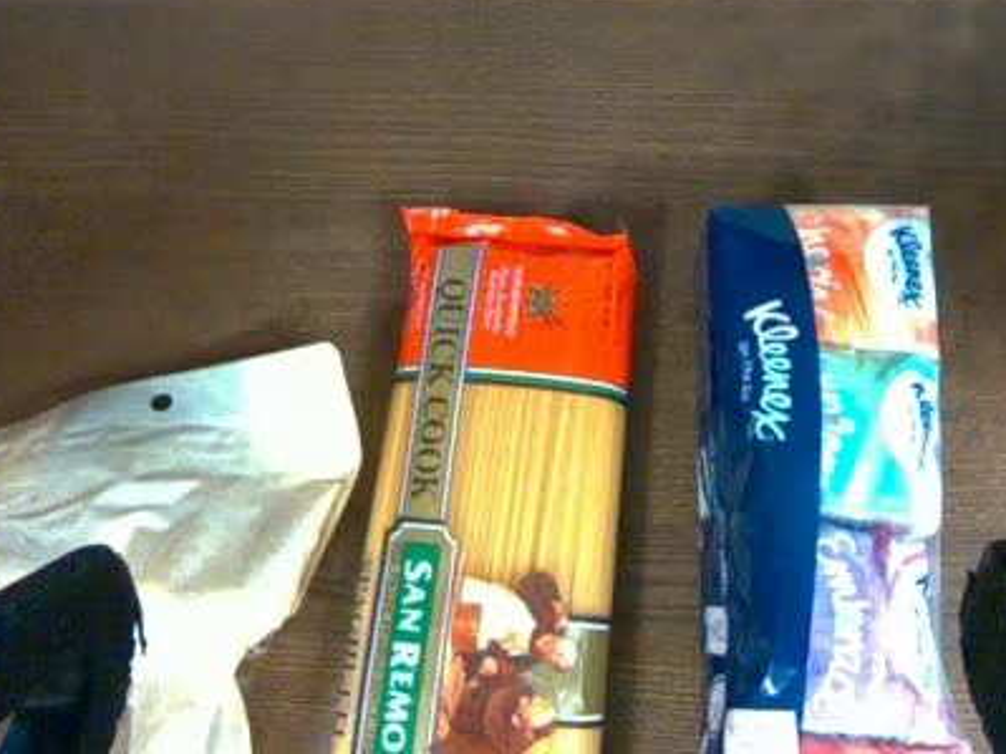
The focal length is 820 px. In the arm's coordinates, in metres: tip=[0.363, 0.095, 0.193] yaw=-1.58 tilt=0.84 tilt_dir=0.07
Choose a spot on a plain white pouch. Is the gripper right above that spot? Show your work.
Plain white pouch: pixel (187, 467)
Going straight down, the gripper lands at: (615, 617)
Error right in the image ≈ -0.150 m
Error up in the image ≈ 0.048 m
Image right, in the arm's axes = (cos(yaw), sin(yaw)) = (cos(-1.58), sin(-1.58)) = (-0.009, -1.000)
Image up, in the arm's axes = (-sin(yaw), cos(yaw)) = (1.000, -0.009)
Move = error right * image right + error up * image up = -0.150 * (-0.009, -1.000) + 0.048 * (1.000, -0.009) = (0.049, 0.150) m
Goal = tip + move = (0.363, 0.095) + (0.049, 0.150) = (0.412, 0.245) m
Length of the move = sqrt(0.049^2 + 0.150^2) = 0.158 m
Lined up (within 0.02 m)? 0.158 >= 0.02, so no
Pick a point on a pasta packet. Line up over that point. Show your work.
Pasta packet: pixel (490, 538)
Going straight down, the gripper lands at: (615, 617)
Error right in the image ≈ -0.039 m
Error up in the image ≈ 0.024 m
Image right, in the arm's axes = (cos(yaw), sin(yaw)) = (cos(-1.58), sin(-1.58)) = (-0.009, -1.000)
Image up, in the arm's axes = (-sin(yaw), cos(yaw)) = (1.000, -0.009)
Move = error right * image right + error up * image up = -0.039 * (-0.009, -1.000) + 0.024 * (1.000, -0.009) = (0.024, 0.039) m
Goal = tip + move = (0.363, 0.095) + (0.024, 0.039) = (0.387, 0.134) m
Length of the move = sqrt(0.024^2 + 0.039^2) = 0.046 m
Lined up before moving (within 0.02 m)? 0.046 >= 0.02, so no
